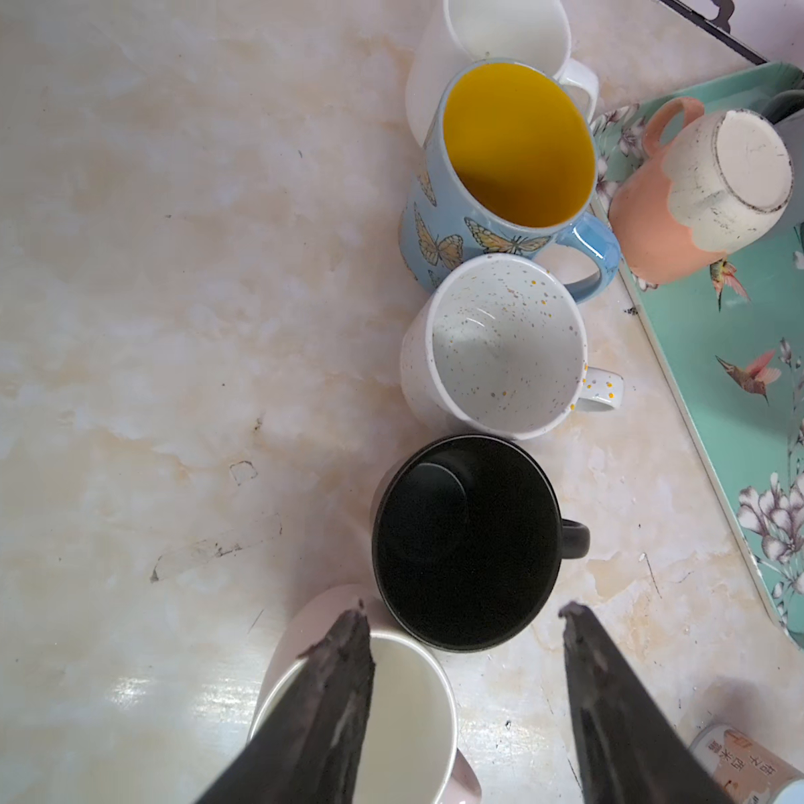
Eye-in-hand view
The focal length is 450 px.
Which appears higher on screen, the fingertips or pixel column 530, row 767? The fingertips.
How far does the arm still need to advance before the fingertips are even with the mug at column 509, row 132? 22.2 cm.
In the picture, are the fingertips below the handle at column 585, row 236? Yes.
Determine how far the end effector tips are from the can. 33.7 cm.
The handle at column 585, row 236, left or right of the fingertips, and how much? Right by 6.7 cm.
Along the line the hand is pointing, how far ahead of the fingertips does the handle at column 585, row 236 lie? 17.9 cm.
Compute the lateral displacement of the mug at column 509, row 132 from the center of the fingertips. Right by 3.0 cm.
